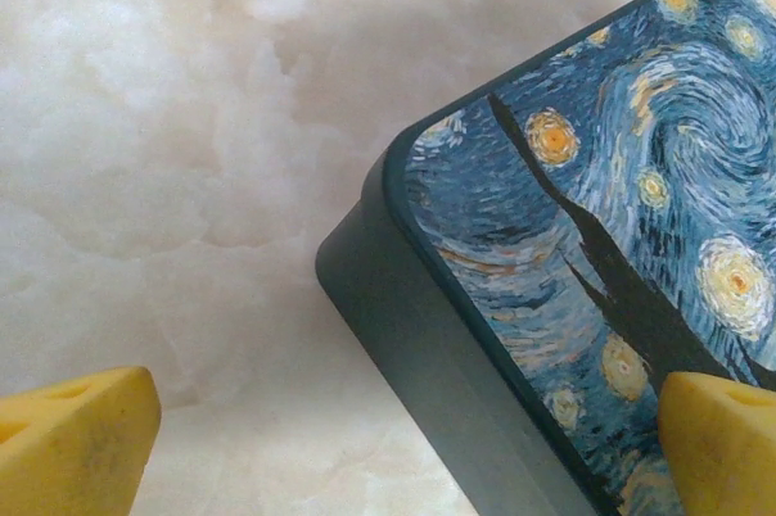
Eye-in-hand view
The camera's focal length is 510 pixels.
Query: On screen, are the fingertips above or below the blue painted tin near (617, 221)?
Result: below
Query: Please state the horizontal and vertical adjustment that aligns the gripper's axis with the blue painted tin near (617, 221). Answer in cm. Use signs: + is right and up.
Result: (4.4, 2.4)
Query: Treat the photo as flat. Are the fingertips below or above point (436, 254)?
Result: below
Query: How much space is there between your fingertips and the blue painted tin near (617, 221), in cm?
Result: 5.6
